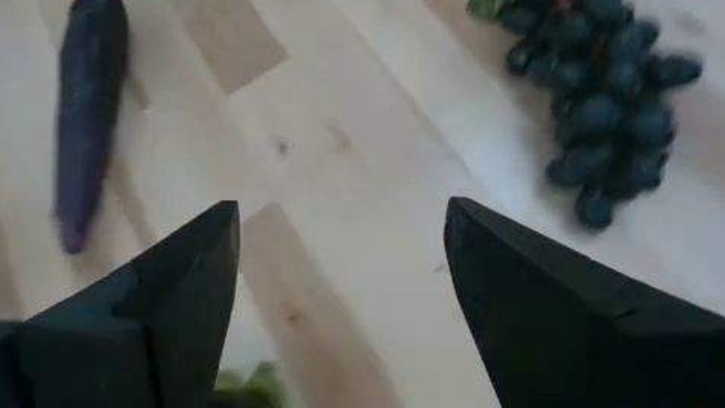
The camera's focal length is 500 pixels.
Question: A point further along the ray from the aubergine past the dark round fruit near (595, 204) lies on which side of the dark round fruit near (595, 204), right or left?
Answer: Right

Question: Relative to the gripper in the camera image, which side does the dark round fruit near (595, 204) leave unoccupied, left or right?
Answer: Left

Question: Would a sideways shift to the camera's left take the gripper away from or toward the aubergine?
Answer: Toward

